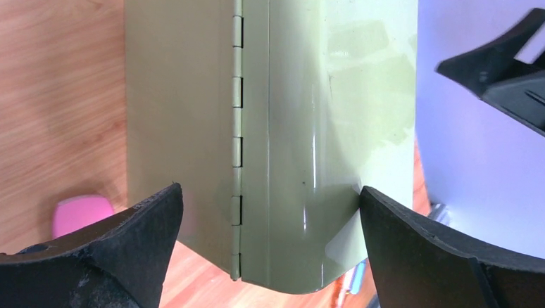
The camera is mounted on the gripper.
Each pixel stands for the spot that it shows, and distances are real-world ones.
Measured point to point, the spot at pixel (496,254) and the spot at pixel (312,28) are 3.6in apart.
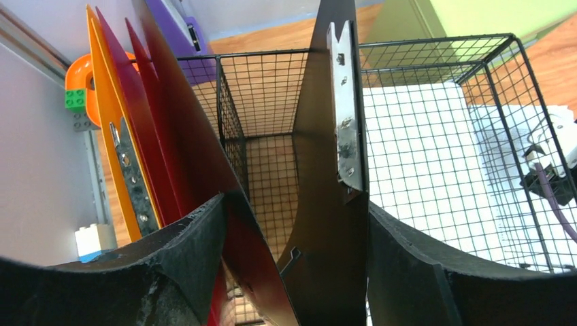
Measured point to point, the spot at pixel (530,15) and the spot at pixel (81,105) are 26.7in apart.
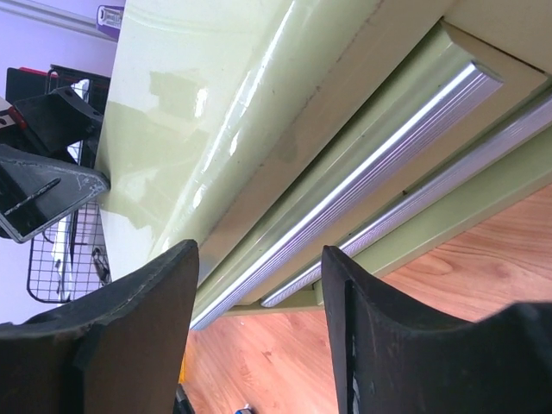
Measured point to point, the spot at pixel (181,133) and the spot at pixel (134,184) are 3.0in apart.
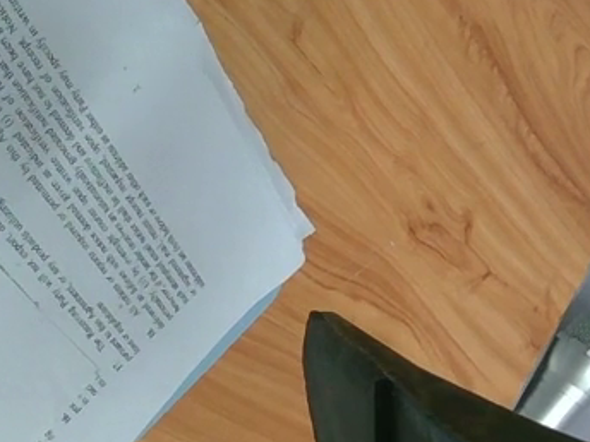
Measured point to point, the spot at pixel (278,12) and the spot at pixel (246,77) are 1.0in apart.
